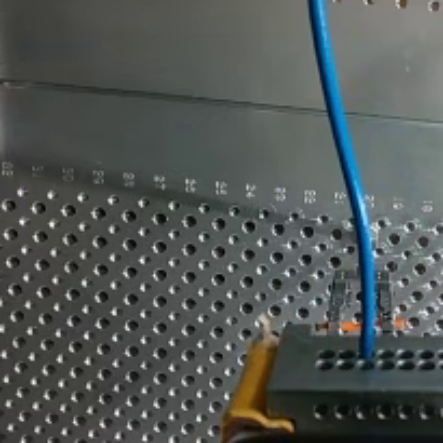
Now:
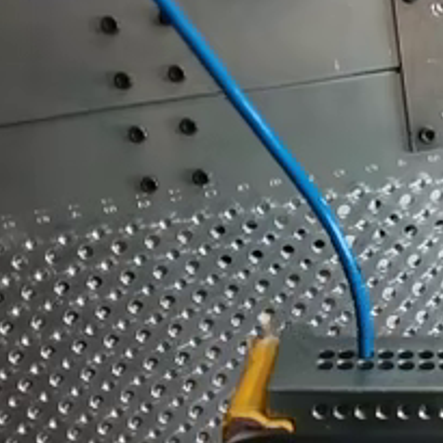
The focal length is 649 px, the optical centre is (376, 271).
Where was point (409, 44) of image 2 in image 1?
out of view
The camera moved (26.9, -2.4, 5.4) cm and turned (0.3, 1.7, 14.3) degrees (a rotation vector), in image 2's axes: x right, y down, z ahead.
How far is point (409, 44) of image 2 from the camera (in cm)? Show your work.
In image 1: out of view, so can't triangulate
Depth ≈ 38.3 cm
